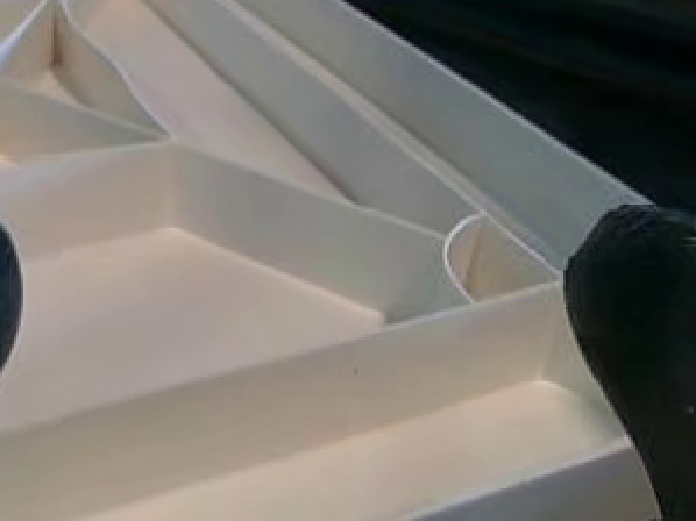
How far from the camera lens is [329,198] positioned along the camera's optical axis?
29.2 centimetres

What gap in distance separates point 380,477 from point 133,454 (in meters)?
0.06

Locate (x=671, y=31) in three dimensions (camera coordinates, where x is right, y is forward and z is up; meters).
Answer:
(0.167, 0.508, 0.120)

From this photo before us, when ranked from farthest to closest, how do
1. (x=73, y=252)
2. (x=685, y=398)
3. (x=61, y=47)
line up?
(x=61, y=47) > (x=73, y=252) > (x=685, y=398)

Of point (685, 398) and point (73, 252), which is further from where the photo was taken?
point (73, 252)

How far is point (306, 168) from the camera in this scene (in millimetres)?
371

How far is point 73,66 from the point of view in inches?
15.83

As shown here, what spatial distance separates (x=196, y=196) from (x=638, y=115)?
0.23 metres

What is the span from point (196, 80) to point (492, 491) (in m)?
0.28

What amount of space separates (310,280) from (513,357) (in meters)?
0.07

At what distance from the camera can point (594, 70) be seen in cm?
49.1

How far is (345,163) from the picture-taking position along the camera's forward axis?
36.1 cm

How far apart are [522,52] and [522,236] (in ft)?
0.66

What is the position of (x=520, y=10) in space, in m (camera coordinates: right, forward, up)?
(0.097, 0.542, 0.142)

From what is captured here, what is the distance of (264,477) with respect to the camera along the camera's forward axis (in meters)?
0.24

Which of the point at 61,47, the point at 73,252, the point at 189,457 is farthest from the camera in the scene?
the point at 61,47

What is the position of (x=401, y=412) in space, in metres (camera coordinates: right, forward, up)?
(0.013, 0.253, -0.039)

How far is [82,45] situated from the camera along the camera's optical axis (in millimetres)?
393

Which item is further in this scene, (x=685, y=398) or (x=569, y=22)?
(x=569, y=22)

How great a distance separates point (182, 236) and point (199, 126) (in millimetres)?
85

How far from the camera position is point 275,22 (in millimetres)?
481

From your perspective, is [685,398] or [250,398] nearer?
[685,398]

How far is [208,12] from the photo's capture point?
469 millimetres
